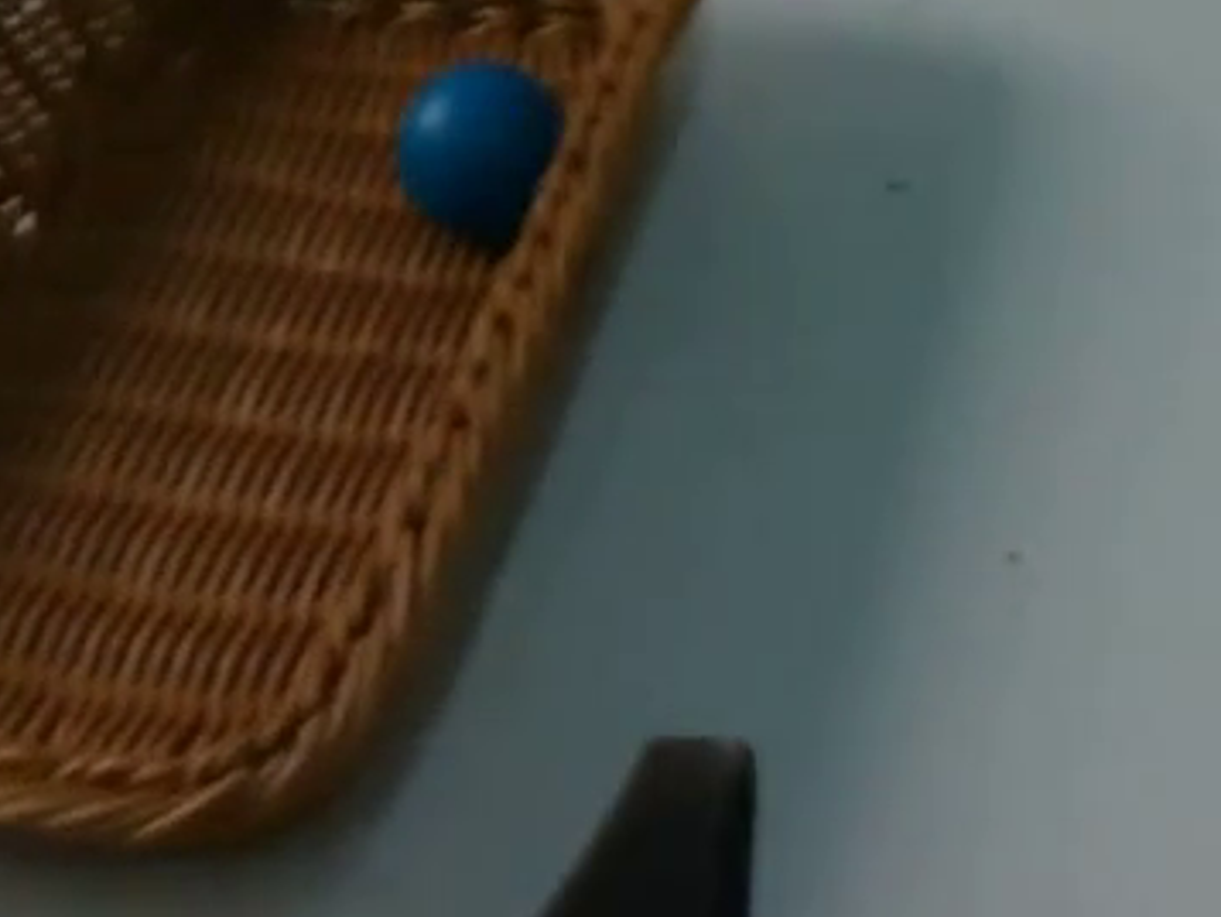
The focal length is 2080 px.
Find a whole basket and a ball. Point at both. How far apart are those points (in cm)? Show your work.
Whole basket: at (155, 343), depth ≈ 52.5 cm
Ball: at (473, 148), depth ≈ 50.9 cm
Offset in the image plane ≈ 9.5 cm
Depth offset = 52.5 - 50.9 = 1.6 cm
Total distance = √(offset in the image plane² + depth offset²) = √(9.5² + 1.6²) = 9.6 cm
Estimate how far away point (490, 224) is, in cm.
51.8
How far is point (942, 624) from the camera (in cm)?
46.1
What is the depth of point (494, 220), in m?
0.52
